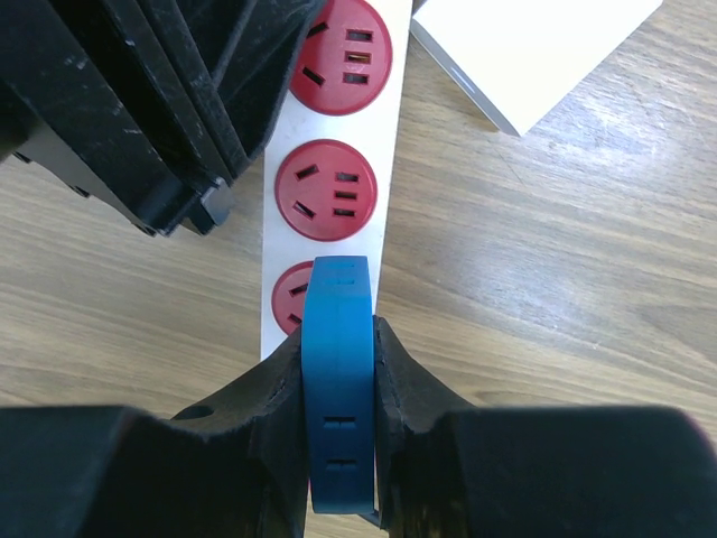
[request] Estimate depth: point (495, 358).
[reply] 21.3 centimeters
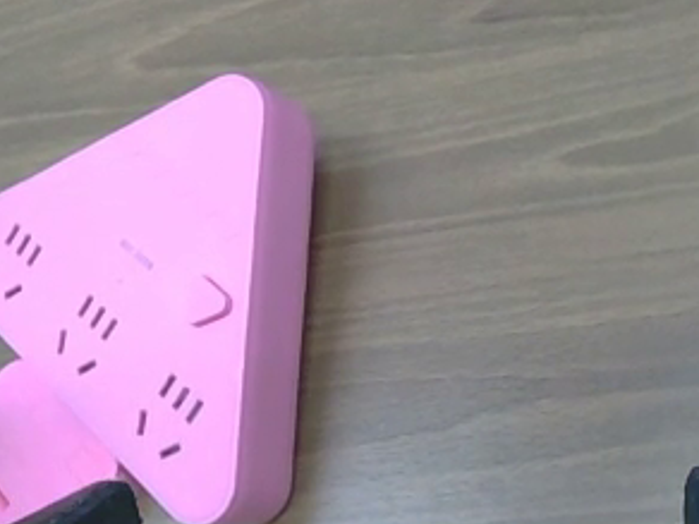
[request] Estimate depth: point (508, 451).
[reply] 27.3 centimeters
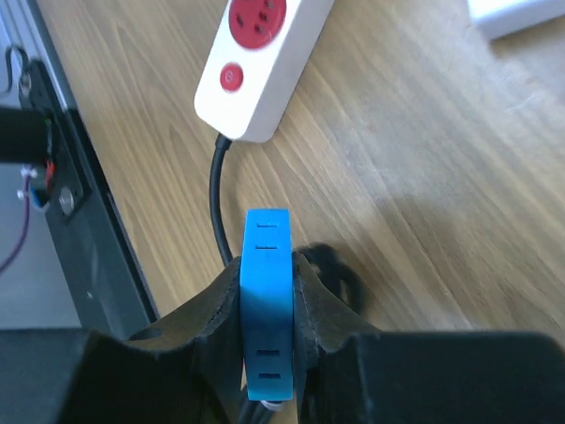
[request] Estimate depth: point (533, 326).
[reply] 15.0 centimeters
